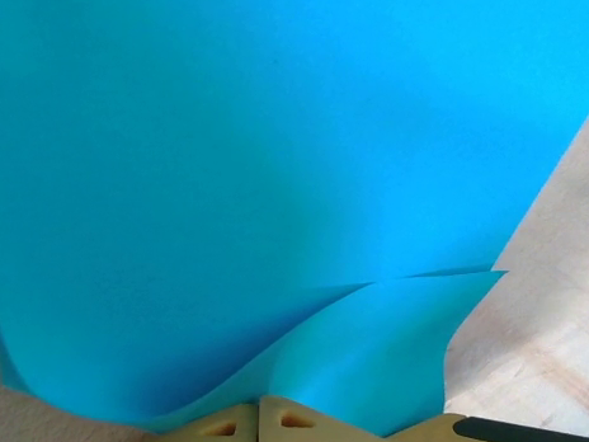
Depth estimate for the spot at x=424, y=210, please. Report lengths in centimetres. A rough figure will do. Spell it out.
nine centimetres
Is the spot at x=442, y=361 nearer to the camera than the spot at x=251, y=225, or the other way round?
the spot at x=251, y=225
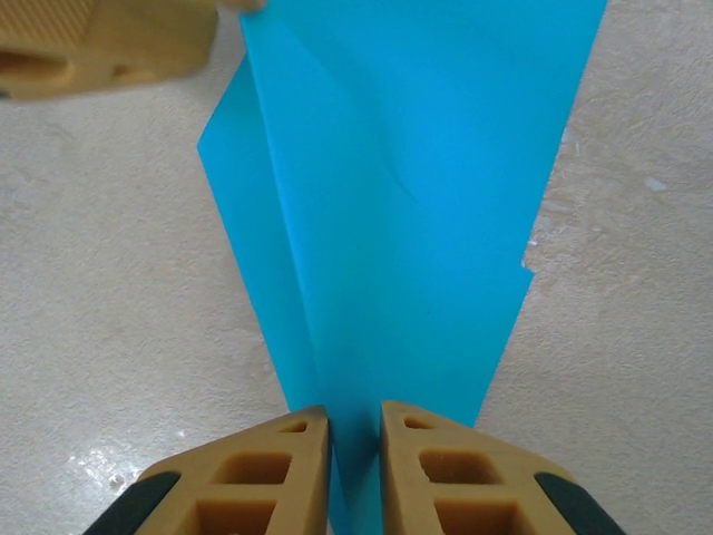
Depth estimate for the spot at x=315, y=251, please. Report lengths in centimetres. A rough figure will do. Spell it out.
ten centimetres
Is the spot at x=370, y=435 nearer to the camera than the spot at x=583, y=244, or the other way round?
the spot at x=370, y=435
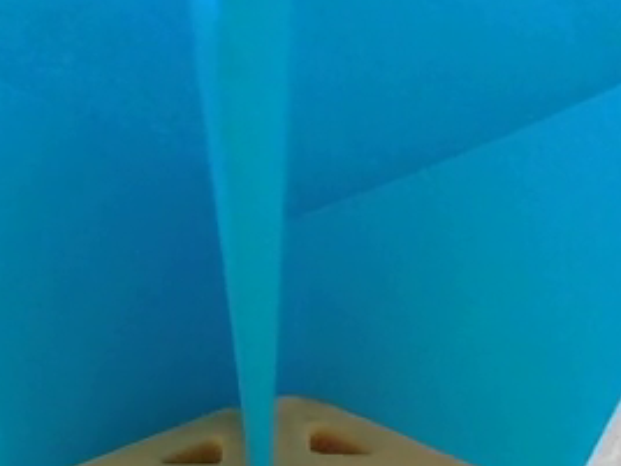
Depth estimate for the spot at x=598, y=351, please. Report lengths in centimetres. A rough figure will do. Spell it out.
nine centimetres
